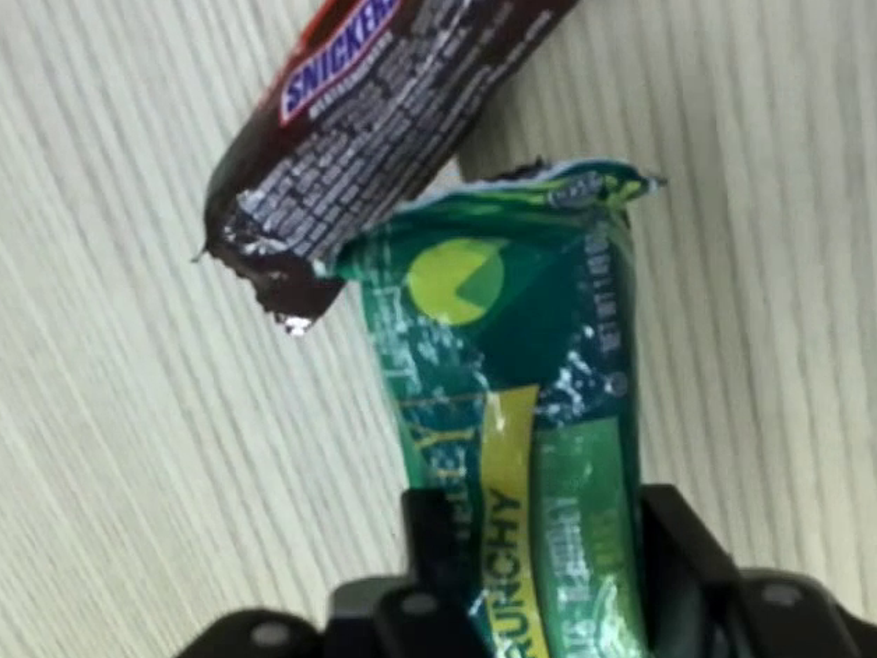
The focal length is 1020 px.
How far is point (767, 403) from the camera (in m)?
0.211
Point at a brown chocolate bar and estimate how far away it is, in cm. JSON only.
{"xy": [432, 24], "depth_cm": 15.8}
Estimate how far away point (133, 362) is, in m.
0.239
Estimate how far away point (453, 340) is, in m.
0.145
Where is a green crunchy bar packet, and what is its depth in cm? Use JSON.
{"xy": [493, 271], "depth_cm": 14.0}
